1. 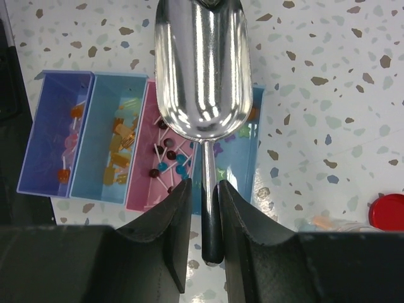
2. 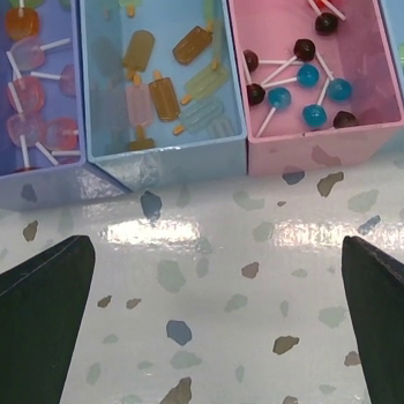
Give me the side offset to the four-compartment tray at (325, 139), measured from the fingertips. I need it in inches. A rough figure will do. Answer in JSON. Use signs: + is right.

{"right_in": 2}

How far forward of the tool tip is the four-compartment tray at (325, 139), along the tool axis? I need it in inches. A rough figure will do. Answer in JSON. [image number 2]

{"answer_in": 3}

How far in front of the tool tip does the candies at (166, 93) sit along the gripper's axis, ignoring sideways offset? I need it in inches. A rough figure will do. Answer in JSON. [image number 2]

{"answer_in": 6}

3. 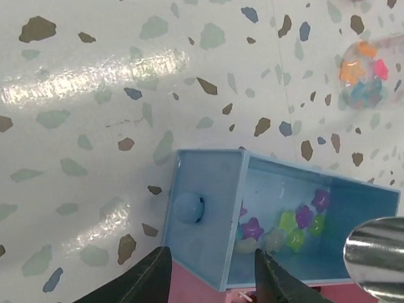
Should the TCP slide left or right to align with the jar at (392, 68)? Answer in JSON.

{"answer": "right"}

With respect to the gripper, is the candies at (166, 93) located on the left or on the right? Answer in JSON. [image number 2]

{"answer": "left"}

